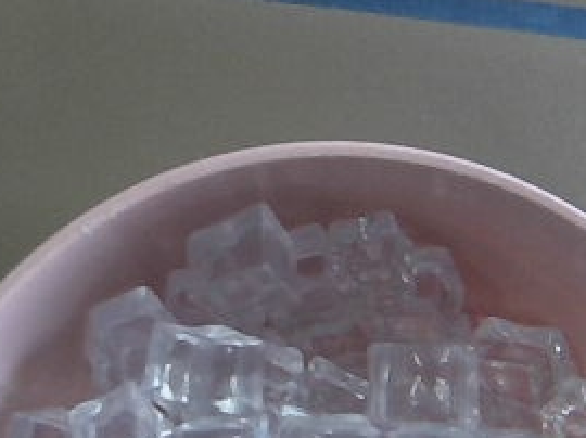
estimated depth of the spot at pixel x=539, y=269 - 26.2 cm
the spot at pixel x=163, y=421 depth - 25.7 cm
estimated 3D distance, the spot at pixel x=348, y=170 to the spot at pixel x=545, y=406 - 8.9 cm
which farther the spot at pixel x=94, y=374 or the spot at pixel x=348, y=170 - the spot at pixel x=94, y=374
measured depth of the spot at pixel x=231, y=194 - 24.2 cm
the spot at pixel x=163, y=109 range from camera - 31.5 cm
